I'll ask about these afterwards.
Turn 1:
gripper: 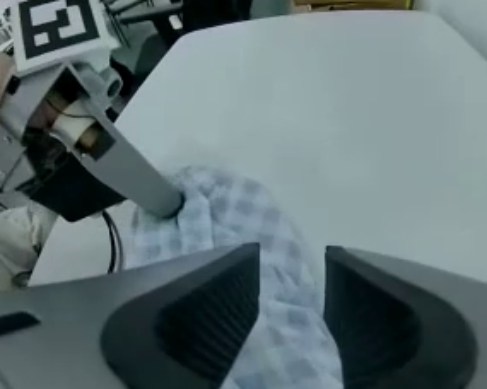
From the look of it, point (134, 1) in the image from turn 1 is 2249 millimeters from the camera.
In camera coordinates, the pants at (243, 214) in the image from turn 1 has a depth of 235 millimeters.
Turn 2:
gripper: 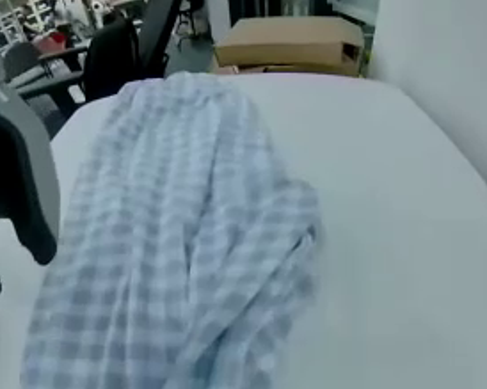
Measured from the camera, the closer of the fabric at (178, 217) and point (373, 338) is point (373, 338).
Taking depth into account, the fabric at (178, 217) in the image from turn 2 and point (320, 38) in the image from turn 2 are 499 millimeters apart.
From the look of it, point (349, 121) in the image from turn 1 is 275 millimeters from the camera.
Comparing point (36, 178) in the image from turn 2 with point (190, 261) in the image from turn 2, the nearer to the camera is point (36, 178) in the image from turn 2.
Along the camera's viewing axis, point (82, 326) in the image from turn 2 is 154 millimeters out.
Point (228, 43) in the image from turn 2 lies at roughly 579 millimeters from the camera.
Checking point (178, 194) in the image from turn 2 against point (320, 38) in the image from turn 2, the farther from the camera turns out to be point (320, 38) in the image from turn 2.
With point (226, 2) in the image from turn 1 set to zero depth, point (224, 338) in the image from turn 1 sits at -819 millimeters.
